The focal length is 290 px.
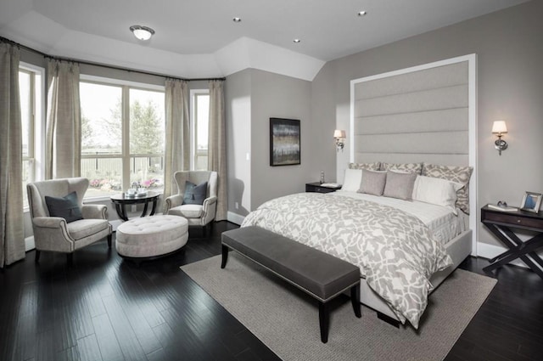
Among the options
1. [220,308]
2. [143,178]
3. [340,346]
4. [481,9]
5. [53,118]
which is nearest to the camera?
[340,346]

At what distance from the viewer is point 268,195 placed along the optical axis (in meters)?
5.34

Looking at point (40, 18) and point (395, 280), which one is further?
point (40, 18)

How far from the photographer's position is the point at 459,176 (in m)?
3.75

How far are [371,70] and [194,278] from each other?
4.19 meters

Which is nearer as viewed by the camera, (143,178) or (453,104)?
(453,104)

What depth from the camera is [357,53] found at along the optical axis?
5039 millimetres

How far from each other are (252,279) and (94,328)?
1460 millimetres

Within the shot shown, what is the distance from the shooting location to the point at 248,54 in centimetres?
469

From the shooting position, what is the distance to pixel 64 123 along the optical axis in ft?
14.0

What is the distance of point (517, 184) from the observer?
11.3ft

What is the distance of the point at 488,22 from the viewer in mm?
3609

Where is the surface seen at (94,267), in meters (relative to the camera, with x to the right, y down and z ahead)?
(-2.08, 1.03, 3.43)

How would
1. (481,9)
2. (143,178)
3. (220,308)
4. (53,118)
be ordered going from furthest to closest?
(143,178), (53,118), (481,9), (220,308)

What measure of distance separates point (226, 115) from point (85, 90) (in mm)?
2321

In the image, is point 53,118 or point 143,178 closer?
point 53,118

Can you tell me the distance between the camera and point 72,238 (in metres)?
3.42

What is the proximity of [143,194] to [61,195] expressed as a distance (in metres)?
1.08

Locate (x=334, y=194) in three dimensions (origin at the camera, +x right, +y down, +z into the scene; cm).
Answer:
(90, 19, 413)

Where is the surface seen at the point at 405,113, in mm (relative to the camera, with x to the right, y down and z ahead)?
(2047, -1027, 4465)

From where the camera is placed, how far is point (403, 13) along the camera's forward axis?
3.61 m

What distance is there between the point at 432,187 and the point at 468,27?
6.98 feet

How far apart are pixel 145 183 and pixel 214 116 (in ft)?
5.72
